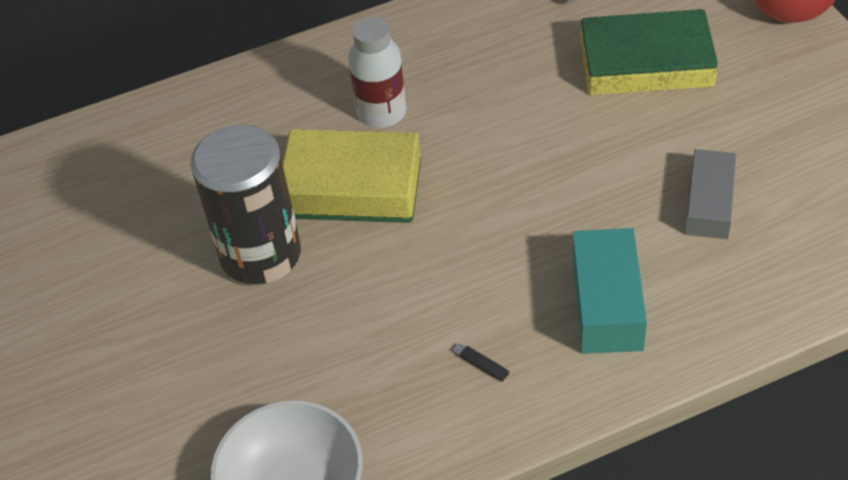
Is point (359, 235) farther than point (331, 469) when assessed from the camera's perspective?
Yes

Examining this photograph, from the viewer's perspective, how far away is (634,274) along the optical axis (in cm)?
98.7

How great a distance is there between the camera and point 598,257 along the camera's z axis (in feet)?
3.278

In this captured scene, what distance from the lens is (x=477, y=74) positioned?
1.182 m

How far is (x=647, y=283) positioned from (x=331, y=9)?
158.1 centimetres

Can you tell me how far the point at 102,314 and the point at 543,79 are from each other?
0.430 meters

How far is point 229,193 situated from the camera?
3.148 feet

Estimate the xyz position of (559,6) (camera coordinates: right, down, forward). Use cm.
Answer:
(12.5, -21.6, 123.0)

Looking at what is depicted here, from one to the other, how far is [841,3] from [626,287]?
1626 millimetres

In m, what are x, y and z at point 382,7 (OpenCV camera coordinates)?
(-0.039, -0.218, 1.246)

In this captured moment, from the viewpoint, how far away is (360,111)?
3.754 feet

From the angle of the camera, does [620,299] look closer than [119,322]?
Yes

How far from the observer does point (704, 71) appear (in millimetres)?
1136

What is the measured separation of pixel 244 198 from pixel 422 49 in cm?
30.9

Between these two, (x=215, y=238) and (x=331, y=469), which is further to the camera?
(x=215, y=238)

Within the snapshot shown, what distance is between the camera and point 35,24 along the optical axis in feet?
8.295

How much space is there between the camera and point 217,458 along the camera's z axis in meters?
0.925
